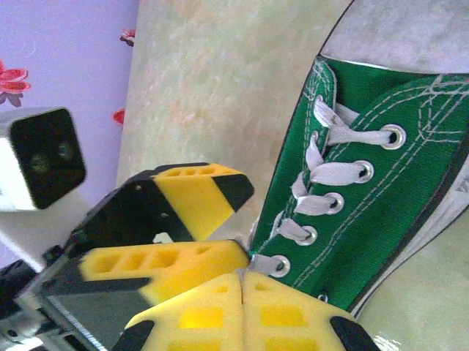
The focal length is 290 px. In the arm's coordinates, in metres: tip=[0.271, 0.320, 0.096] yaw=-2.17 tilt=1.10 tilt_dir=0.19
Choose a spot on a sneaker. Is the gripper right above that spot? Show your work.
Sneaker: pixel (370, 180)
Where the gripper would land: (333, 275)
Offset right in the picture ~ 0.023 m
Offset up in the picture ~ 0.036 m
Picture right, in the arm's axes = (cos(yaw), sin(yaw)) = (cos(-2.17), sin(-2.17)) = (-0.564, -0.826)
Picture up, in the arm's axes = (-sin(yaw), cos(yaw)) = (0.826, -0.564)
Move = offset right * picture right + offset up * picture up = 0.023 * (-0.564, -0.826) + 0.036 * (0.826, -0.564) = (0.017, -0.039) m
Goal = tip + move = (0.271, 0.320) + (0.017, -0.039) = (0.288, 0.281) m
Length of the move = sqrt(0.017**2 + (-0.039)**2) = 0.043 m
Lined up (within 0.02 m)? 0.043 >= 0.02, so no
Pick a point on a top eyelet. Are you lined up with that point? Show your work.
Top eyelet: pixel (398, 131)
Where the gripper would land: (333, 275)
Offset right in the picture ~ 0.037 m
Offset up in the picture ~ 0.051 m
Picture right, in the arm's axes = (cos(yaw), sin(yaw)) = (cos(-2.17), sin(-2.17)) = (-0.564, -0.826)
Picture up, in the arm's axes = (-sin(yaw), cos(yaw)) = (0.826, -0.564)
Move = offset right * picture right + offset up * picture up = 0.037 * (-0.564, -0.826) + 0.051 * (0.826, -0.564) = (0.021, -0.059) m
Goal = tip + move = (0.271, 0.320) + (0.021, -0.059) = (0.292, 0.261) m
Length of the move = sqrt(0.021**2 + (-0.059)**2) = 0.063 m
Lined up (within 0.02 m)? 0.063 >= 0.02, so no
